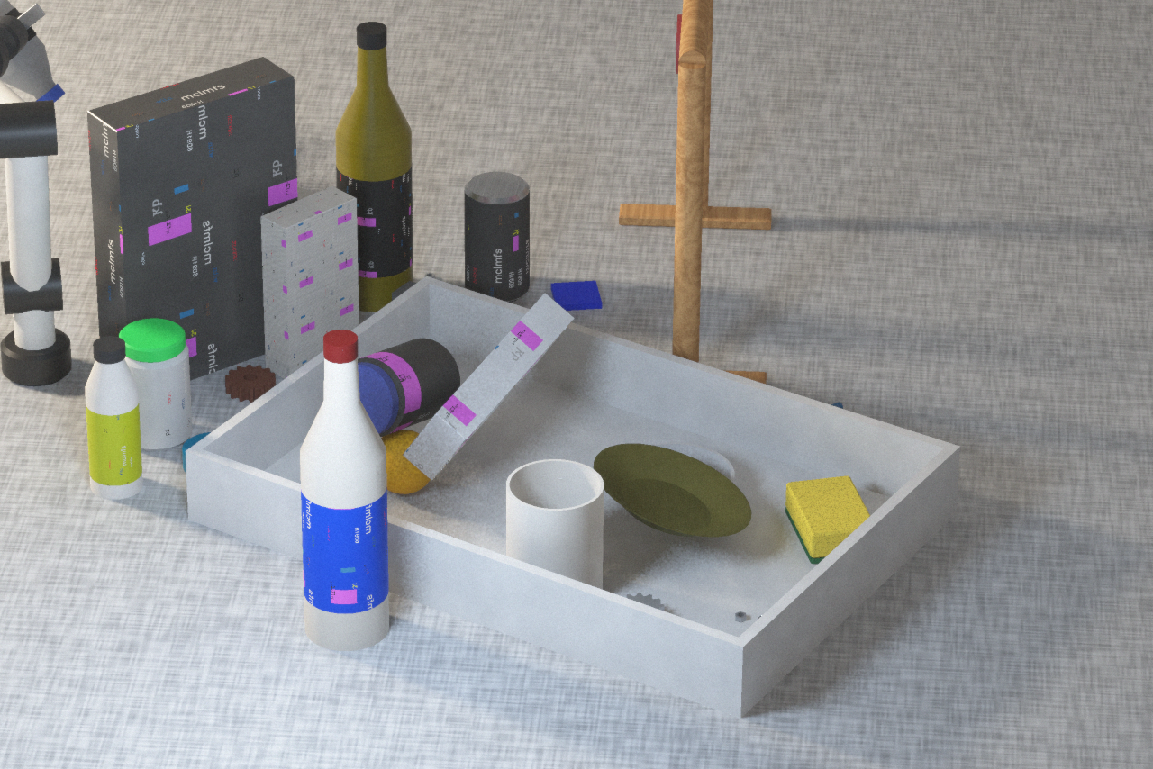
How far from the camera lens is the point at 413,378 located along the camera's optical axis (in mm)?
4113

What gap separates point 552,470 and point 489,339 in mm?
380

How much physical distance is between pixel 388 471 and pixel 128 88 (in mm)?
931

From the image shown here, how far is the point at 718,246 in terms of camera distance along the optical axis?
4.590m

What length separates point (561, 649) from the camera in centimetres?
392.9

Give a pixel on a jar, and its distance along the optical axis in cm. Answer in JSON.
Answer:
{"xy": [406, 384], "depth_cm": 410.0}

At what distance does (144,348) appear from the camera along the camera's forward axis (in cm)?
416.9

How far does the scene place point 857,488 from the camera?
13.689 ft

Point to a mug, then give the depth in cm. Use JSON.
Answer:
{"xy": [557, 519], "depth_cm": 392.3}

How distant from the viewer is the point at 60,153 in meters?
4.760

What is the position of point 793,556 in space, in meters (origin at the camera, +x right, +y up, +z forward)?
(0.200, -0.160, 4.068)

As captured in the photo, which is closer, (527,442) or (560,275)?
(527,442)

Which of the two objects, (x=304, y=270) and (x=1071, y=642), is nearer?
(x=1071, y=642)

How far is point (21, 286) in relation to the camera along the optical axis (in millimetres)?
4280

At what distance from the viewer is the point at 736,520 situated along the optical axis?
159.39 inches

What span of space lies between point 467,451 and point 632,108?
2.481 feet

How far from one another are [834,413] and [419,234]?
2.096ft

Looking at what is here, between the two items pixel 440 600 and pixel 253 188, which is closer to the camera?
pixel 440 600

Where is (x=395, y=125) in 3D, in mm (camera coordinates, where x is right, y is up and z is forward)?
(-180, 258, 4377)
